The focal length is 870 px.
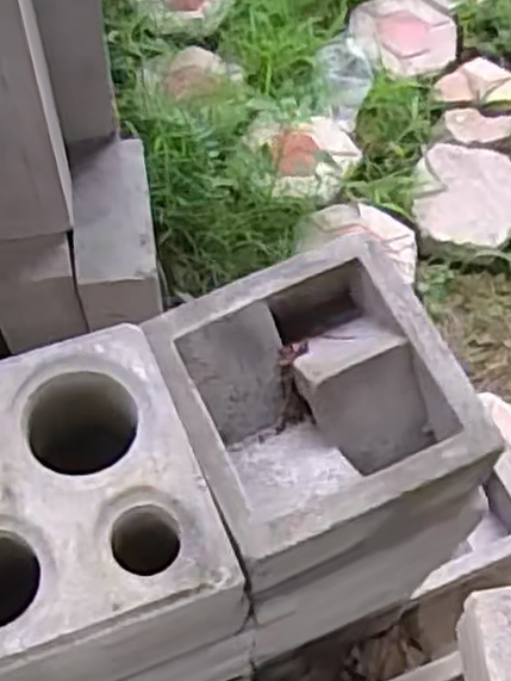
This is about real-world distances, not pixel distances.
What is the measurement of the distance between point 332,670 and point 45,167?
2.333 feet

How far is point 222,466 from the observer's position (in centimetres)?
59.4

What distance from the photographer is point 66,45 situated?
939 millimetres

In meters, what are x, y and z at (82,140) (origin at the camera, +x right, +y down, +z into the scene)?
(-0.203, -0.233, 1.019)

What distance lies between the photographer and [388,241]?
4.572 feet

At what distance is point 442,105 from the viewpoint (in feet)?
4.960

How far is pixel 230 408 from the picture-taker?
0.665 m

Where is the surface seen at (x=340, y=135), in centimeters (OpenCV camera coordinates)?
(13.4, -32.7, 142.1)

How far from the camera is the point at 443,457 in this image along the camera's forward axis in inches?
23.62

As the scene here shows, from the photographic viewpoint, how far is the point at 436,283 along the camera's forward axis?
4.547 ft

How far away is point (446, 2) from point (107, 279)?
995 millimetres

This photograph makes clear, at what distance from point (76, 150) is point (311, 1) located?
0.713 m

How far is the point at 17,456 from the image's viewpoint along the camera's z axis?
550 millimetres

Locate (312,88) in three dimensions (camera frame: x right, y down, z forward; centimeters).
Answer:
(9.3, -41.8, 147.9)

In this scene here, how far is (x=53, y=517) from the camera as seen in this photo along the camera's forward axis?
20.98 inches

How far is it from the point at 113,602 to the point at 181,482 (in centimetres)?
8.6
